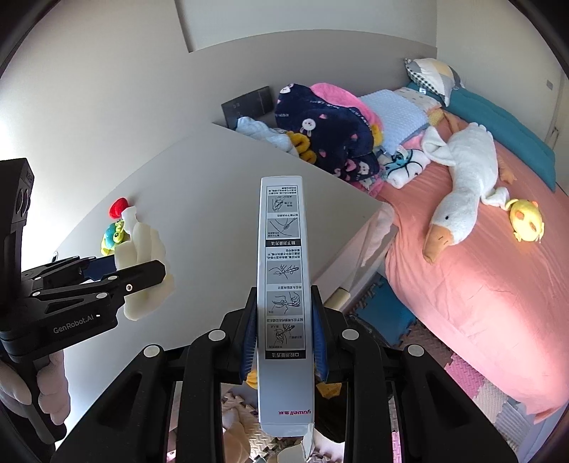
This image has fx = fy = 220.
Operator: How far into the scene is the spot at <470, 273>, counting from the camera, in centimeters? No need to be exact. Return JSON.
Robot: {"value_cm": 49}
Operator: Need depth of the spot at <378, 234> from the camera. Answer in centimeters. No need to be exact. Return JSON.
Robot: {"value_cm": 58}
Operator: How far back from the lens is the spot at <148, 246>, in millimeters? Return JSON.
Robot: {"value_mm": 161}
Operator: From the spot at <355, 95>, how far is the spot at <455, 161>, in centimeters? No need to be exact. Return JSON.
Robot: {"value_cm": 57}
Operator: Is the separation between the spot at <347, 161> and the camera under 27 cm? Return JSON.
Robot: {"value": false}
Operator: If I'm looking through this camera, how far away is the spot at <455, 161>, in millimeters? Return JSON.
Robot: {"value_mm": 602}
